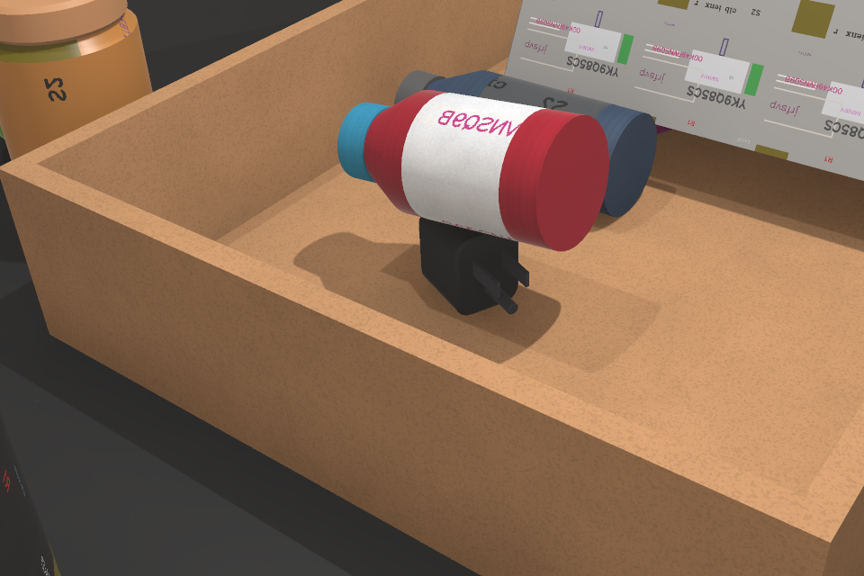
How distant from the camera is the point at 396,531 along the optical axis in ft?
1.10

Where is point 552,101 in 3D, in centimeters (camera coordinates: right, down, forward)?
(5.2, -8.1, 46.6)

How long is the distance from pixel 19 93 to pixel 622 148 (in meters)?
0.24

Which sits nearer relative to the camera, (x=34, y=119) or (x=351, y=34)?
(x=34, y=119)

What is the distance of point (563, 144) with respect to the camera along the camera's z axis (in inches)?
14.06

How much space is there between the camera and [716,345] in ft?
1.31

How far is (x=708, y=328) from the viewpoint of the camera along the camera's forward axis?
16.02 inches

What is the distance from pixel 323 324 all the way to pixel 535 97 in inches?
7.98

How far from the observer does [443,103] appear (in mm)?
384

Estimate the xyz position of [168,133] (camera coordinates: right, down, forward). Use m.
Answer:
(-0.105, -0.061, 0.430)

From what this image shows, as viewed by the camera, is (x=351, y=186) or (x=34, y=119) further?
(x=351, y=186)

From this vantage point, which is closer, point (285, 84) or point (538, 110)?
point (538, 110)

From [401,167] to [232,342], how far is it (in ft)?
0.29

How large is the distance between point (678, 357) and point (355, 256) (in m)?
0.14

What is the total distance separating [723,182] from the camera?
493mm

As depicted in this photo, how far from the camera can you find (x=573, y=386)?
15.09 inches

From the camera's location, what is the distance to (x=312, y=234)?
0.47 m

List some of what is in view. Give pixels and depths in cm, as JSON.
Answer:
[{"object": "plug", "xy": [471, 266], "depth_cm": 40.6}]
